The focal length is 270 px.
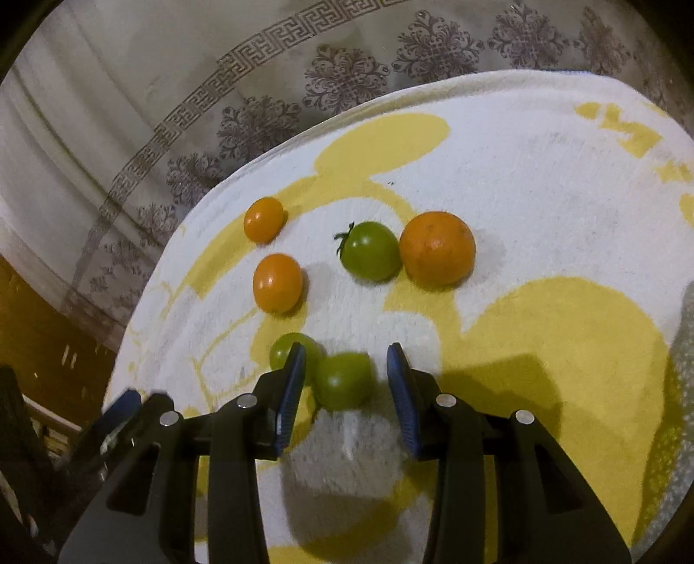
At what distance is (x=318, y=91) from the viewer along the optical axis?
33.2cm

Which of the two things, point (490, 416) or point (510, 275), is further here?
point (510, 275)

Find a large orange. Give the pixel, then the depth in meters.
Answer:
(437, 248), 0.118 meters

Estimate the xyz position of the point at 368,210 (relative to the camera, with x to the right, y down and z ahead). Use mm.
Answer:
(19, -55, 191)

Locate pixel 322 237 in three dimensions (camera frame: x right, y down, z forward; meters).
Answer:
(-0.017, -0.036, 0.202)

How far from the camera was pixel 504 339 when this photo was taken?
0.343 feet

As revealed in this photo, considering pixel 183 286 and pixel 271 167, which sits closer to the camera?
pixel 183 286

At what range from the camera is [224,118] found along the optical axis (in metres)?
0.371

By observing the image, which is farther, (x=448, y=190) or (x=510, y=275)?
(x=448, y=190)

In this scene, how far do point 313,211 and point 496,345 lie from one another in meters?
0.178

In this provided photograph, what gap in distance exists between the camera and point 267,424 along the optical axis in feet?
0.235

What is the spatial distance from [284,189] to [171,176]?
377 millimetres

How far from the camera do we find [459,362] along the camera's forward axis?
0.111 m

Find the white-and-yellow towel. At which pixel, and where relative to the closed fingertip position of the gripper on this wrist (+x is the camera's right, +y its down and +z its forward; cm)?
(541, 195), offset (12.1, -9.1, -0.5)

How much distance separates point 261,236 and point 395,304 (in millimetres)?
141

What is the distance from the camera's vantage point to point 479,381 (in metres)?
0.101

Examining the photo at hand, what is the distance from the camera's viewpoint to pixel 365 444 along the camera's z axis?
0.110m

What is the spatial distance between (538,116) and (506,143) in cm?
5.7

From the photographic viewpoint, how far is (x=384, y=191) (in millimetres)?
194

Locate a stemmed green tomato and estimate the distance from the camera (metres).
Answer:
(369, 251), 0.140 metres
